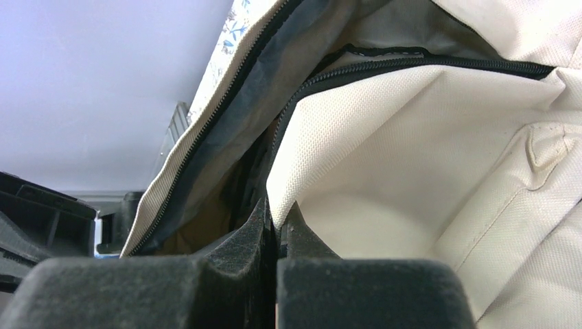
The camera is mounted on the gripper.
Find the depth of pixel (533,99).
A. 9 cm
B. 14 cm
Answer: B
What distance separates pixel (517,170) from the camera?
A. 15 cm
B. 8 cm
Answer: A
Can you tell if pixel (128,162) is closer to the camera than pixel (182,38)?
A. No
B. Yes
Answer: A
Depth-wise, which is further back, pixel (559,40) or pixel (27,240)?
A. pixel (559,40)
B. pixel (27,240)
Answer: B
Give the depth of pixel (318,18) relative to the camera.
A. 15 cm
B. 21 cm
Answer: A
